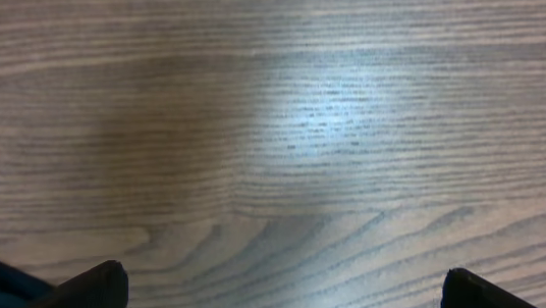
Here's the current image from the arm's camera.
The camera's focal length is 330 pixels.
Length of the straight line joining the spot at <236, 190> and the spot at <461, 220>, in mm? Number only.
133
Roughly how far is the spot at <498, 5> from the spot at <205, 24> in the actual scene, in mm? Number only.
160
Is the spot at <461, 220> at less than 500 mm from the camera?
Yep.
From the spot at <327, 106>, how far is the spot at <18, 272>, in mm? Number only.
191
